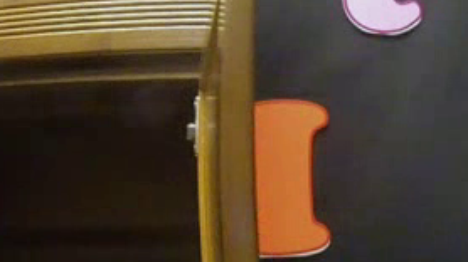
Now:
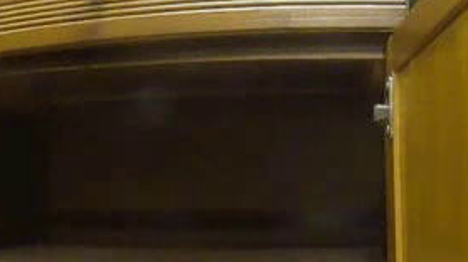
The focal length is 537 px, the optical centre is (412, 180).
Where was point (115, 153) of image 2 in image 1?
out of view
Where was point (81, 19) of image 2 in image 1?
out of view
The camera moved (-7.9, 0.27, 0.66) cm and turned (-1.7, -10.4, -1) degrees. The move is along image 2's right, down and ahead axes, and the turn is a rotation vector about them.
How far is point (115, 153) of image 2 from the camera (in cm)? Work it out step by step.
In image 1: out of view, so can't triangulate
Estimated depth ≈ 76.1 cm
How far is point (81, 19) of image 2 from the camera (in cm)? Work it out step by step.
In image 1: out of view, so can't triangulate
Estimated depth ≈ 39.1 cm
